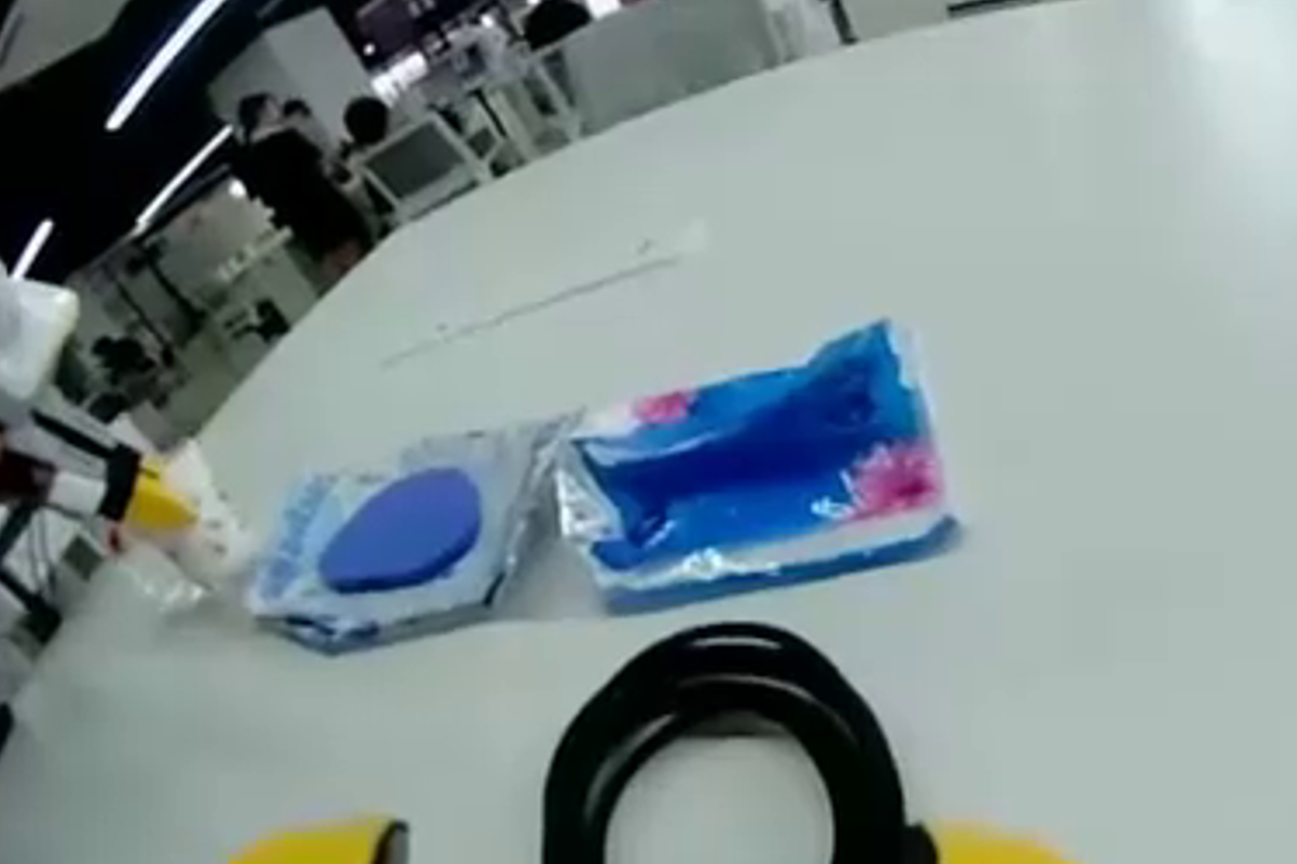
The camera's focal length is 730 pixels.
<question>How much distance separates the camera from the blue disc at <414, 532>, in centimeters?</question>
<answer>34.3 cm</answer>
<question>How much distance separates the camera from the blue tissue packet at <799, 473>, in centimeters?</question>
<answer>25.2 cm</answer>
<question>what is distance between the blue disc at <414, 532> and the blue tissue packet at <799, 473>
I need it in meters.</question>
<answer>0.192 m</answer>
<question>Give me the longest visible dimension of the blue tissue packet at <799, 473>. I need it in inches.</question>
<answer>5.4 in</answer>
